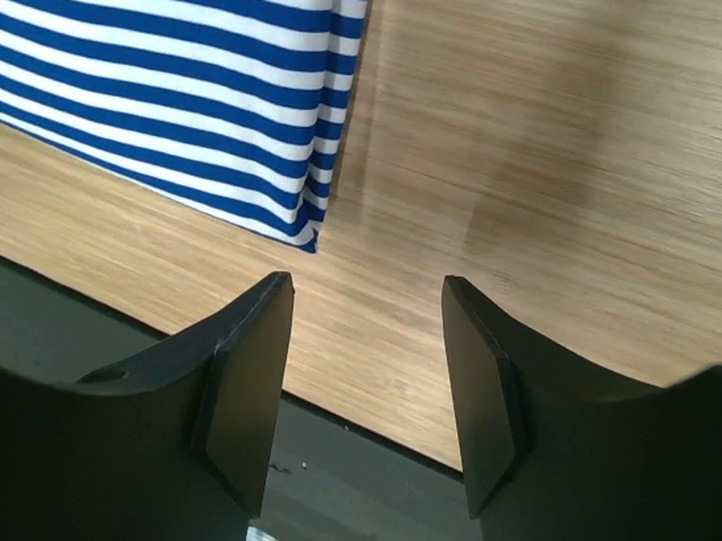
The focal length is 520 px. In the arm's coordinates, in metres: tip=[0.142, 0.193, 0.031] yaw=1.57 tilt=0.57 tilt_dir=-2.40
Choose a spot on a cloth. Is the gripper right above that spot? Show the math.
Cloth: pixel (173, 44)
Where the gripper would land: (391, 251)
Error right in the image ≈ -0.058 m
Error up in the image ≈ 0.063 m
Image right, in the arm's axes = (cos(yaw), sin(yaw)) = (cos(1.57), sin(1.57)) = (0.001, 1.000)
Image up, in the arm's axes = (-sin(yaw), cos(yaw)) = (-1.000, 0.001)
Move = error right × image right + error up × image up = -0.058 × (0.001, 1.000) + 0.063 × (-1.000, 0.001) = (-0.063, -0.058) m
Target = tip + move = (0.142, 0.193) + (-0.063, -0.058) = (0.079, 0.135) m
Length of the move = √((-0.063)² + (-0.058)²) = 0.086 m
Lined up (within 0.02 m)? 0.086 ≥ 0.02, so no
